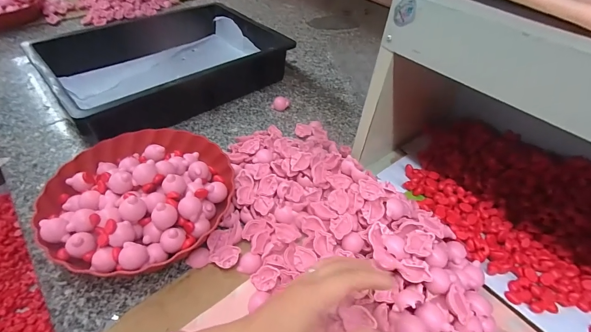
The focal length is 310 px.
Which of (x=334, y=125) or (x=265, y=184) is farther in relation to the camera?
(x=334, y=125)

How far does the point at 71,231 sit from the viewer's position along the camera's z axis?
351 mm

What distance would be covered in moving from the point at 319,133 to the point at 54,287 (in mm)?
437

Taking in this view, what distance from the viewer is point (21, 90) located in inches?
23.45

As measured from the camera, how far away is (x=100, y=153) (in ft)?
1.508

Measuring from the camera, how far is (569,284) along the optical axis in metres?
0.371

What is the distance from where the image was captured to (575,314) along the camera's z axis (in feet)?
1.182

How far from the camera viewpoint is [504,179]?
472mm

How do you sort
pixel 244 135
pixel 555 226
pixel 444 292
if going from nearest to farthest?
pixel 444 292 < pixel 555 226 < pixel 244 135

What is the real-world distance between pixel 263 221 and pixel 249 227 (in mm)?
20

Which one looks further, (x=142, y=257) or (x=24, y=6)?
(x=24, y=6)

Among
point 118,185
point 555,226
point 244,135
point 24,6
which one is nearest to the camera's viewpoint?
point 118,185

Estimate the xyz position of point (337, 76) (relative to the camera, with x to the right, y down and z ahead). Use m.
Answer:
(0.100, -0.216, 0.741)

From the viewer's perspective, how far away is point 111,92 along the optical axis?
2.052 feet

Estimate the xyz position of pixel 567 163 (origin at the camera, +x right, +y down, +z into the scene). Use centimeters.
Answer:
(43.2, -0.4, 49.2)

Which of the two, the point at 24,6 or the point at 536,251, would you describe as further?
the point at 24,6

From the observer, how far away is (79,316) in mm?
337

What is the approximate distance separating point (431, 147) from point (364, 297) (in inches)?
12.64

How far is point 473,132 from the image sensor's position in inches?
21.47

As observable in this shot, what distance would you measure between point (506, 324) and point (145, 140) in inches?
21.47

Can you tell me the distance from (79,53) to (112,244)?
535 mm

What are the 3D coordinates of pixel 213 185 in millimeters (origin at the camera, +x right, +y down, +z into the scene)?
(-110, 26, 415)

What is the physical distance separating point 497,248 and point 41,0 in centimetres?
114.1
